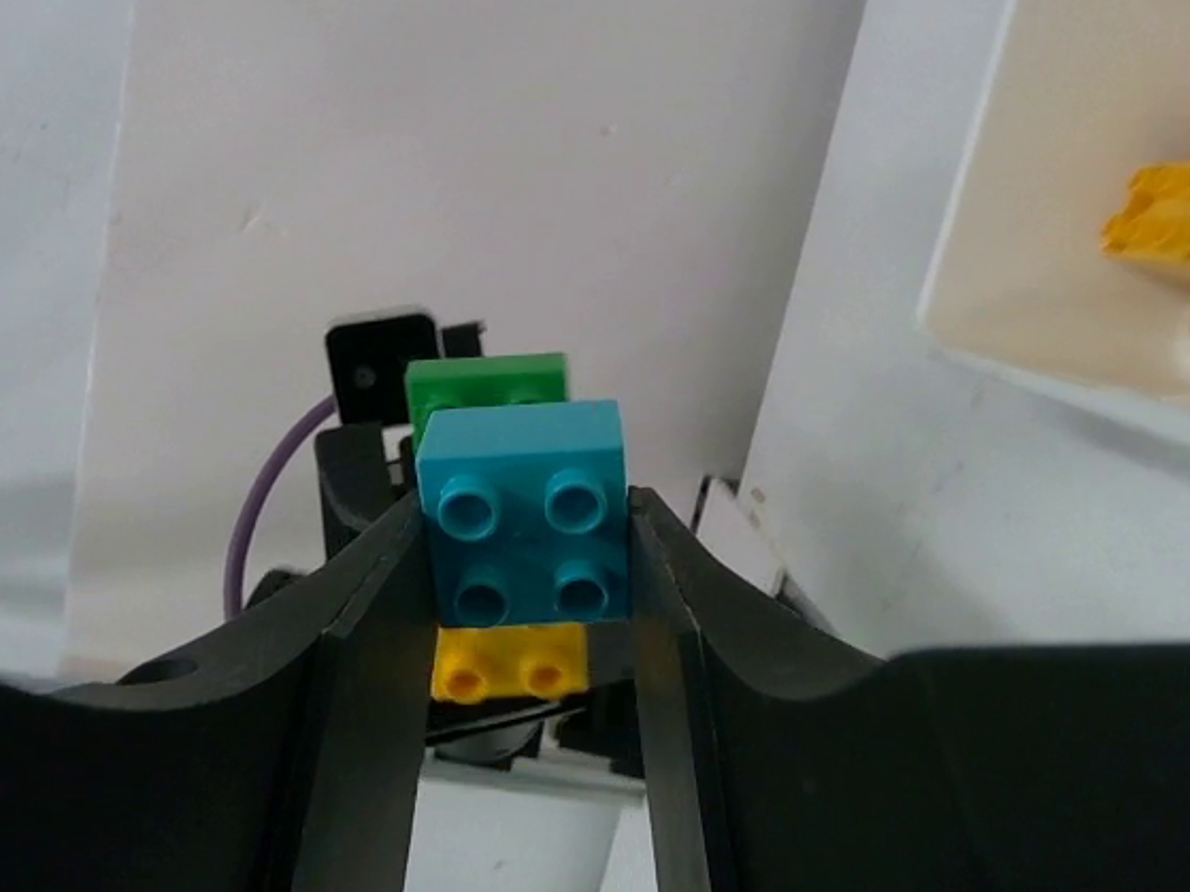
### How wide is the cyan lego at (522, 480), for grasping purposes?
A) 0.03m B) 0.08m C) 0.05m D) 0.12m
A

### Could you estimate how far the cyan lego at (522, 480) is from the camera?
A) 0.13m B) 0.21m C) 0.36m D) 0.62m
A

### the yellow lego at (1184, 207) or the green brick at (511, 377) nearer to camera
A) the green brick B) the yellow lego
A

